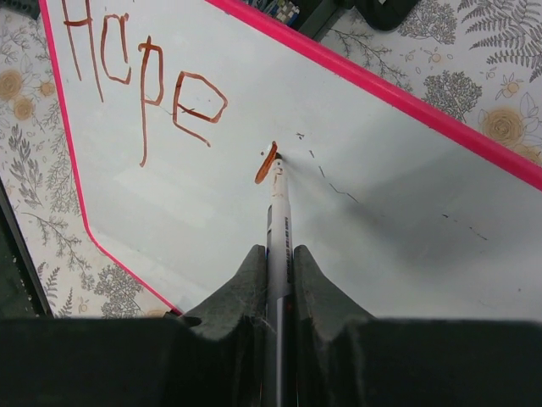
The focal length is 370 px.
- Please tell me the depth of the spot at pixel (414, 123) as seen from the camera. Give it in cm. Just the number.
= 14.1
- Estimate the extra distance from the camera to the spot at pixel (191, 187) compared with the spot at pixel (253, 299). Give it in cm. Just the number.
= 15.3
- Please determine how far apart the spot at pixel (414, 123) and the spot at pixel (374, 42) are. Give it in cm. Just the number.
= 29.0
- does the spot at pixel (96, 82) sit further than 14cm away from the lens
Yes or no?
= yes
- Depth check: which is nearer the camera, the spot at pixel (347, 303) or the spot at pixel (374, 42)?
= spot at pixel (347, 303)
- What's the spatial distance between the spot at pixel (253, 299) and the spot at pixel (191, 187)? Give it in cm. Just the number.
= 16.4
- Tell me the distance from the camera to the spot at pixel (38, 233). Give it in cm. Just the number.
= 43.5
